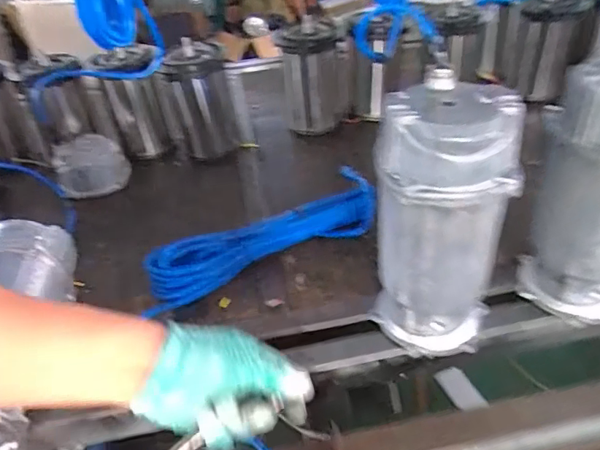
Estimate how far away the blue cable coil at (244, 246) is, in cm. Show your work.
Endpoints: (150, 289), (375, 191)
Real size ~ 37.1 cm
Size in the image = sqrt((375 - 150)**2 + (289 - 191)**2) = 245 px
Focal length ~ 500 px
Depth = focal length * real size / size in the image = 500 * 37.1 / 245 = 75.7 cm
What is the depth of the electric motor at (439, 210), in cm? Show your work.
Endpoints: (448, 67), (444, 356)
Real size ~ 31.8 cm
Size in the image = sqrt((448 - 444)**2 + (356 - 67)**2) = 289 px
Depth = focal length * real size / size in the image = 500 * 31.8 / 289 = 55.0 cm
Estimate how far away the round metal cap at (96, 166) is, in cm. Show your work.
Endpoints: (52, 165), (131, 165)
Real size ~ 15.6 cm
Size in the image = 131 - 52 = 79 px
Depth = focal length * real size / size in the image = 500 * 15.6 / 79 = 98.7 cm
